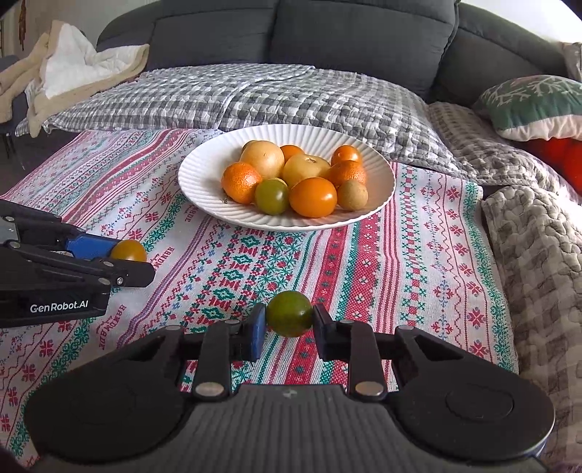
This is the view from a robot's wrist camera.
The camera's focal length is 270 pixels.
<question>Adding atmospheric haze in post, where far objects fade toward gray, which of the orange-yellow tomato at pixel (314, 196) or the greener tomato at pixel (290, 311) would fade more toward gray?</question>
<answer>The orange-yellow tomato</answer>
<question>Compared with the left side of the image, does the right side show less or more of the white ribbed plate at pixel (200, 171)?</question>
<answer>Less</answer>
